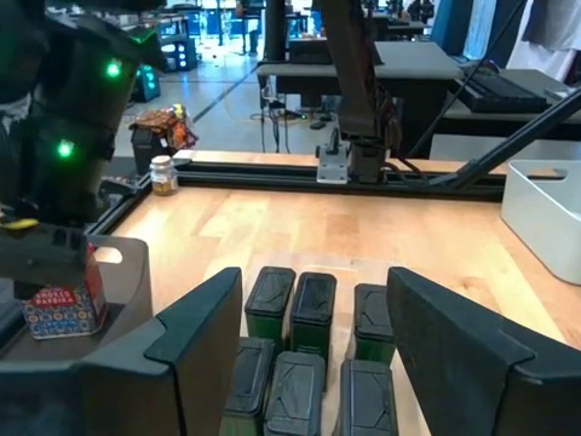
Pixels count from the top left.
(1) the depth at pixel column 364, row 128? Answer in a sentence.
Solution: Pixel column 364, row 128 sits about 591 mm away.
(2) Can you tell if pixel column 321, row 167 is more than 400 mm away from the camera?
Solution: yes
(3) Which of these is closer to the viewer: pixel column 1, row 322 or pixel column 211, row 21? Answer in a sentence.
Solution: Pixel column 1, row 322 is closest.
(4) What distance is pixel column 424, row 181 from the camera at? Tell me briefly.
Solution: Estimated at 653 mm.
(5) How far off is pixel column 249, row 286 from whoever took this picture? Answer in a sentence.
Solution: I'd estimate 449 mm.
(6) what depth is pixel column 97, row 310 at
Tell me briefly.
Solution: Approximately 377 mm.
